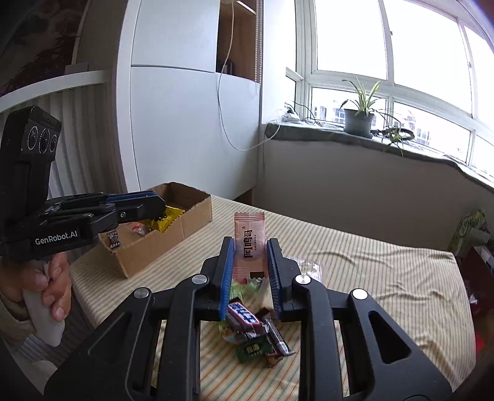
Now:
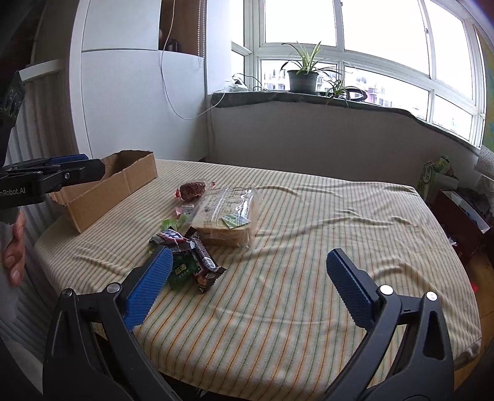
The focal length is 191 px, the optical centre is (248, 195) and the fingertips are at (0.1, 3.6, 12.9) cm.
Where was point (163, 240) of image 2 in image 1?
[239, 323]
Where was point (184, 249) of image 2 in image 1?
[259, 333]
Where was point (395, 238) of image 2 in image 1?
[429, 314]
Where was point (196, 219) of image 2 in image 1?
[268, 298]
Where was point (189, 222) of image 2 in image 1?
[260, 301]
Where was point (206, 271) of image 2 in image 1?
[280, 354]
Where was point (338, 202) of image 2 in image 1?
[389, 274]
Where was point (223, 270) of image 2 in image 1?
[294, 353]
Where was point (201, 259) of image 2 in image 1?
[275, 343]
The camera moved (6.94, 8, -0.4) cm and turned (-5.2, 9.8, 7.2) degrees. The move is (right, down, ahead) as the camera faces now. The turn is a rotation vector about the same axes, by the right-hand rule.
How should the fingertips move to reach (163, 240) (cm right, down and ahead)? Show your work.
Match in image 1: (239, 323)
Lens distortion: too large to triangulate
Depth by eye ≈ 19.3 cm
Right of the camera ≈ -9.3 cm
Down from the camera ≈ 5.0 cm
From the fingertips = (right, down, depth) − fingertips = (-9.3, 5.0, 19.3) − (0.1, 3.6, 12.9) = (-9.4, 1.4, 6.4) cm
Between the fingers? no
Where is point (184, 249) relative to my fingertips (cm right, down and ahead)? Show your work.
Match in image 1: (259, 333)
Lens distortion: too large to triangulate
Depth by eye ≈ 19.0 cm
Right of the camera ≈ -6.8 cm
Down from the camera ≈ 5.8 cm
From the fingertips = (right, down, depth) − fingertips = (-6.8, 5.8, 19.0) − (0.1, 3.6, 12.9) = (-6.9, 2.2, 6.1) cm
Between the fingers? no
